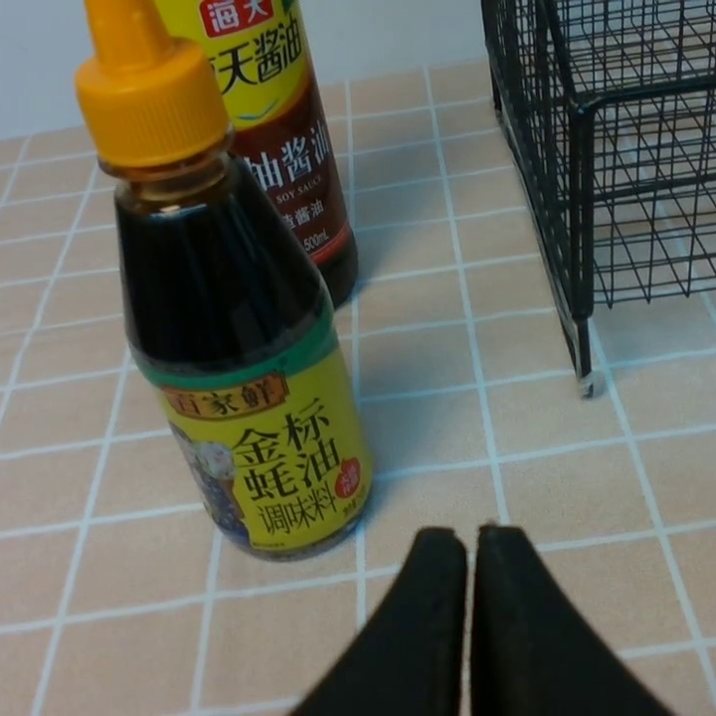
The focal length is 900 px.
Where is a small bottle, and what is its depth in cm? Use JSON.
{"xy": [239, 328], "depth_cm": 22.1}
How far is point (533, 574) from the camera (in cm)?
9.9
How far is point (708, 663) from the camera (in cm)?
24.3
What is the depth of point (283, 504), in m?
0.260
